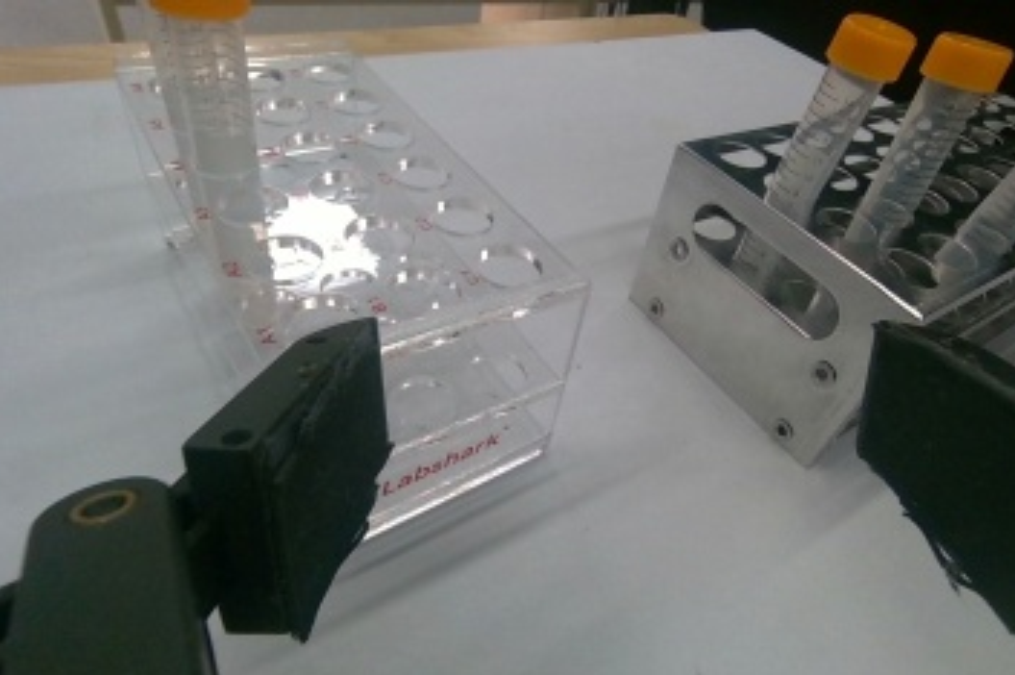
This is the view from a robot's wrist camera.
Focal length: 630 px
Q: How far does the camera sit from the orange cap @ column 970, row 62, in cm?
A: 17 cm
